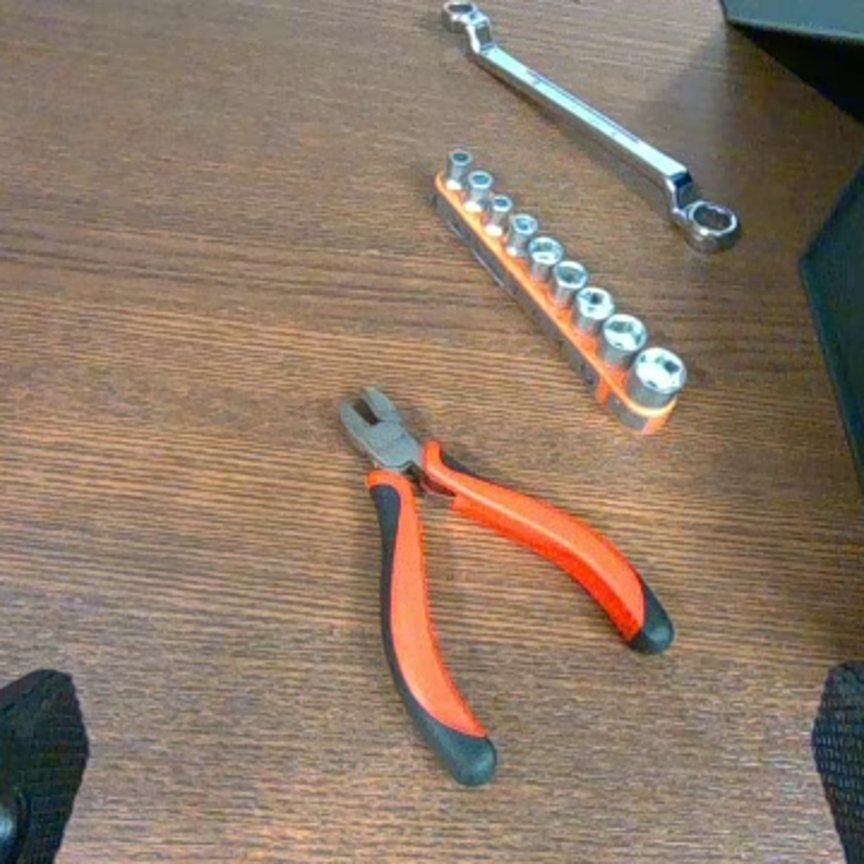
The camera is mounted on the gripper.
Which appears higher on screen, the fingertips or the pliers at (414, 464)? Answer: The pliers at (414, 464)
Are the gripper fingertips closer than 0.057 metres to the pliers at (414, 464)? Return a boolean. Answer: False
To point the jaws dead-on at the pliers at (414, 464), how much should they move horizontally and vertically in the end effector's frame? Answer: Left 0.011 metres, down 0.030 metres
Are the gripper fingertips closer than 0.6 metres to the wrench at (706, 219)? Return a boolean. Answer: True
